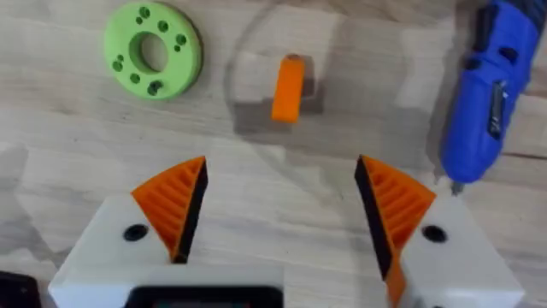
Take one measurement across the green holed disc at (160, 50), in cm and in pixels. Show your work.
Physical size ≈ 9.0 cm
Edge pixels: (104, 50), (201, 50)
Size in pixels = 201 - 104 = 97 px
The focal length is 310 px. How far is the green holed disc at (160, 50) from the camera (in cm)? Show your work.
Depth = focal length × physical size / size in pixels = 310 × 9.0 / 97 = 28.8 cm
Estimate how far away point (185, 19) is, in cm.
29.4
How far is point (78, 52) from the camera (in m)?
0.314
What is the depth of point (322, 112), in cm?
31.7
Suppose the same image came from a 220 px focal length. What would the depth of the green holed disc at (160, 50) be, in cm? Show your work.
Depth = focal length × physical size / size in pixels = 220 × 9.0 / 97 = 20.4 cm
